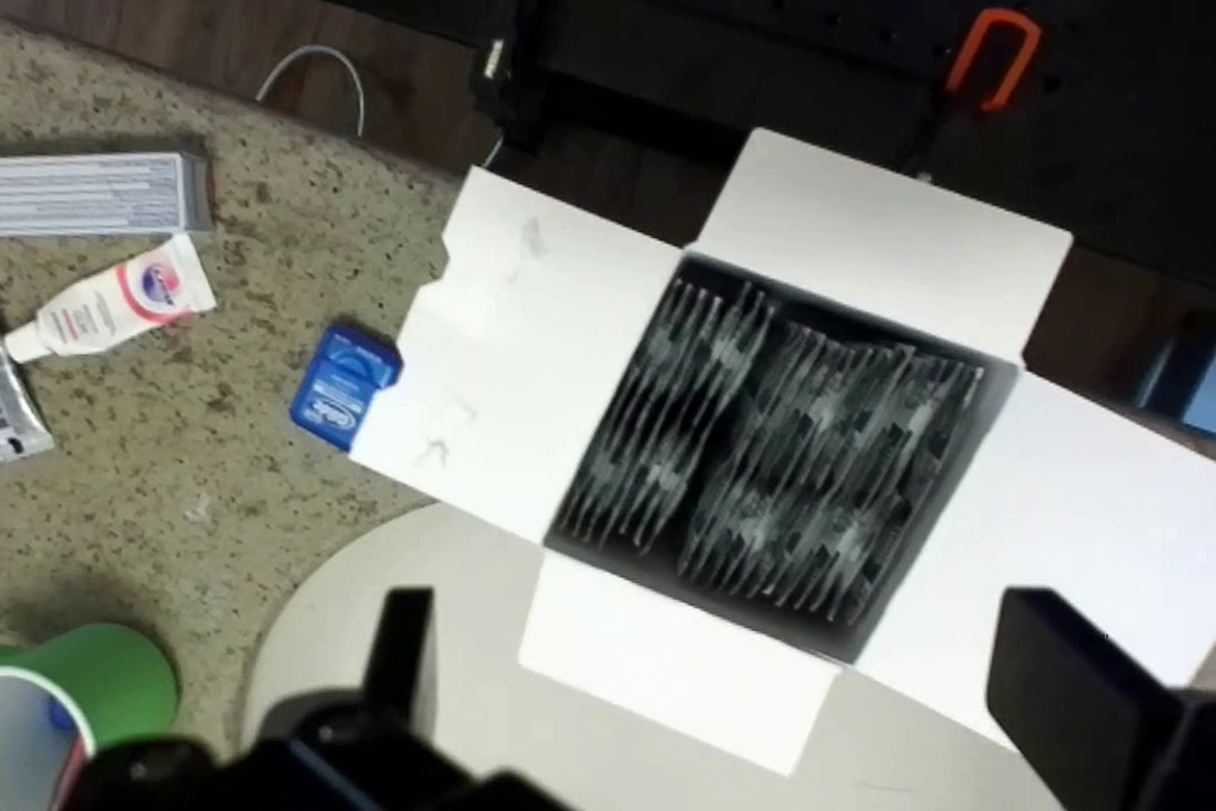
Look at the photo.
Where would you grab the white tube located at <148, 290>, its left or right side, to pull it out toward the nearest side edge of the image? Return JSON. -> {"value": "left"}
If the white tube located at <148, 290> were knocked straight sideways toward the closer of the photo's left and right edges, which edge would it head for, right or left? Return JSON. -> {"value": "left"}
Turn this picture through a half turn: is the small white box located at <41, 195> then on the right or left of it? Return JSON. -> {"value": "right"}
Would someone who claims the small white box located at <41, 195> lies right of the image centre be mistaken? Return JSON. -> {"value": "yes"}
